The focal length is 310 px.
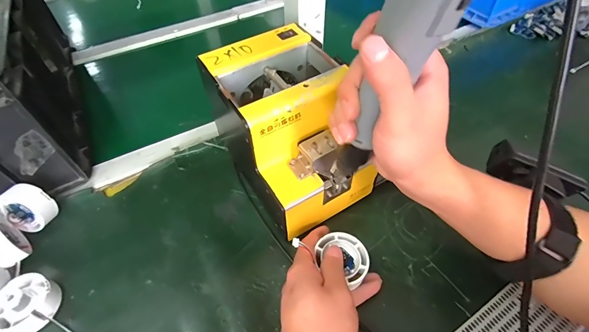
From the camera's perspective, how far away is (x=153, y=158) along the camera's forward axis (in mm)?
435

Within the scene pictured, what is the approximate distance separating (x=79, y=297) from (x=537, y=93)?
0.702m

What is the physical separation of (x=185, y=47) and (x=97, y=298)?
1104mm

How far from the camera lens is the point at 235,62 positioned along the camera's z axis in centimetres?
32.4

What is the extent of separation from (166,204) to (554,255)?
0.389m

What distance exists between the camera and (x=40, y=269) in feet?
1.132

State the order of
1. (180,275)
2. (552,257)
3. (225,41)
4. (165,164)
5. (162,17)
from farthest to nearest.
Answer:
(225,41) → (162,17) → (165,164) → (180,275) → (552,257)

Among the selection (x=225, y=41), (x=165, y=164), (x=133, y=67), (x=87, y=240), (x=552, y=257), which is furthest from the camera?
(x=133, y=67)

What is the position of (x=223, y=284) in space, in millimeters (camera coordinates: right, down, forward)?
(-73, 123, 319)

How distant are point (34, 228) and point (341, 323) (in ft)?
1.219

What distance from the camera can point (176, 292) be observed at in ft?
1.052

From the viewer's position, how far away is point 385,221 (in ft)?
1.193

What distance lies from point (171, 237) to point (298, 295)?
187mm

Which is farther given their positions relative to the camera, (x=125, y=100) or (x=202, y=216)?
(x=125, y=100)

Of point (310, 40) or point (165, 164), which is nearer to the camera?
point (310, 40)

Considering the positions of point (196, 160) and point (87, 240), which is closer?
point (87, 240)

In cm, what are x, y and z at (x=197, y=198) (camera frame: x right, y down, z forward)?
(-12.2, 4.1, 38.8)

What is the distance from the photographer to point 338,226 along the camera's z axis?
36.2cm

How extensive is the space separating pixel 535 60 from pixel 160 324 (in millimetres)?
726

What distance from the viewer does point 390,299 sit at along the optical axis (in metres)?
0.310

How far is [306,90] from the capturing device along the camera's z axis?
0.954 feet

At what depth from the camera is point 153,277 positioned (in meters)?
0.334

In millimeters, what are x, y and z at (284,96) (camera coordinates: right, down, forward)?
(-9, -64, 281)
